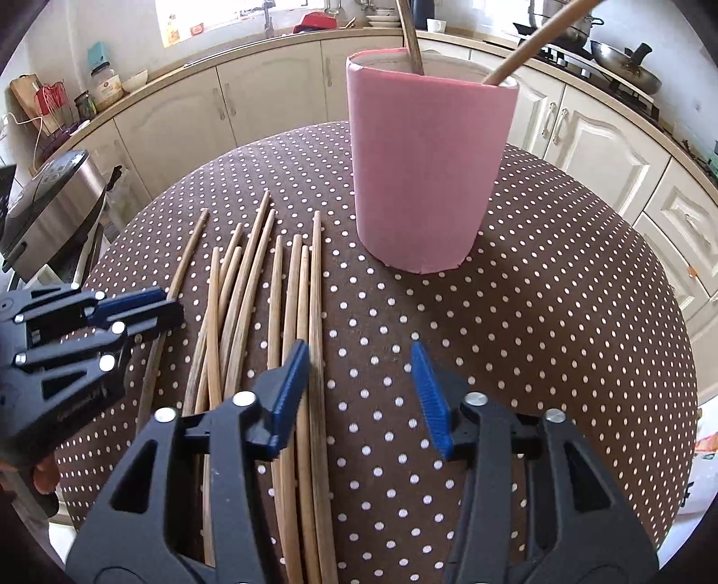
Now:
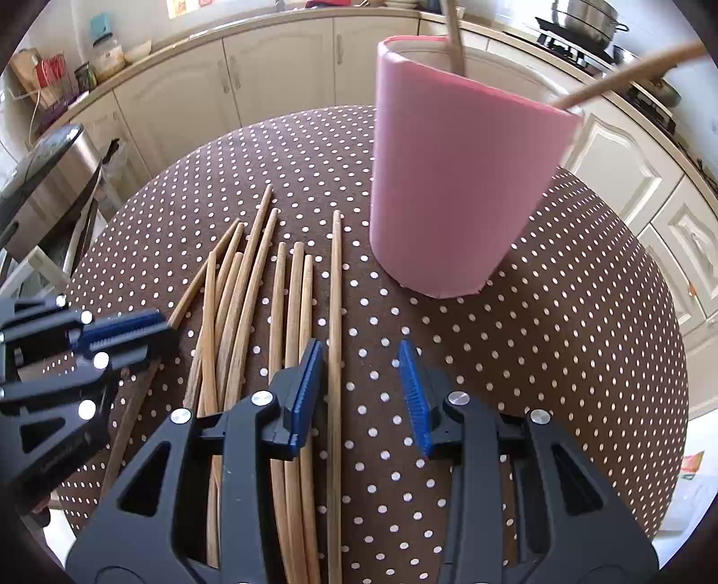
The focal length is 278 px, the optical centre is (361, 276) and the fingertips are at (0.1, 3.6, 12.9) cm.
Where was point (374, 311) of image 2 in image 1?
[362, 287]
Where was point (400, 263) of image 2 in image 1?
[383, 246]
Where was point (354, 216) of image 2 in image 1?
[342, 211]
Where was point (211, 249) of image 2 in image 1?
[216, 246]
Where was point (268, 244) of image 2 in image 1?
[267, 239]
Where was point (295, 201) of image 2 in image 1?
[290, 203]
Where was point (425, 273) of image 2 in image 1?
[406, 252]
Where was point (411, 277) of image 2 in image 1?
[394, 256]
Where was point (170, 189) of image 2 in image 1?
[178, 201]
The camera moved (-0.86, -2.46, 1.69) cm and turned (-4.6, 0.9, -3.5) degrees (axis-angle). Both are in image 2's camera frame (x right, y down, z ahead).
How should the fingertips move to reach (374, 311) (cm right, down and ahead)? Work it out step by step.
Match in image 1: (362, 287)
Lens distortion: small
Without the rotation = (362, 287) rotated by (4.6, -0.9, 3.5) degrees = (358, 265)
Disparity in y = 265 − 311 = -46 px
Pixels from centre = 265 − 276 = -11 px
Depth = (focal length × move down − pixels from centre × move ahead) ÷ disparity = (278 × (-2.46) − (-11) × 1.69) ÷ (-46) = (-683.88 − (-18.59)) ÷ (-46) = -665.29 ÷ (-46) = 14.5 cm
Right of the camera = (x − centre x) × depth ÷ focal length = (374 − 361) × 14.5 ÷ 278 = 0.7 cm
Down from the camera = (y − centre y) × depth ÷ focal length = (311 − 276) × 14.5 ÷ 278 = 1.8 cm
From the fingertips = (right, down, depth) − fingertips = (0.7, 1.8, 14.5) − (0.1, 3.6, 12.9) = (0.6, -1.8, 1.6) cm
Would the fingertips close on that exact spot? no
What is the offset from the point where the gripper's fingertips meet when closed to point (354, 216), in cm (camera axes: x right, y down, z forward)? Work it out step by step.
Match in image 1: (342, 211)
Lens distortion: small
Without the rotation = (342, 211) rotated by (4.6, -0.9, 3.5) degrees = (342, 186)
Disparity in y = 186 − 216 = -30 px
Pixels from centre = 186 − 276 = -90 px
Depth = (focal length × move down − pixels from centre × move ahead) ÷ disparity = (278 × (-2.46) − (-90) × 1.69) ÷ (-30) = (-683.88 − (-152.1)) ÷ (-30) = -531.78 ÷ (-30) = 17.7 cm
Right of the camera = (x − centre x) × depth ÷ focal length = (354 − 361) × 17.7 ÷ 278 = -0.4 cm
Down from the camera = (y − centre y) × depth ÷ focal length = (216 − 276) × 17.7 ÷ 278 = -3.8 cm
From the fingertips = (right, down, depth) − fingertips = (-0.4, -3.8, 17.7) − (0.1, 3.6, 12.9) = (-0.5, -7.4, 4.8) cm
Would the fingertips close on that exact spot? no
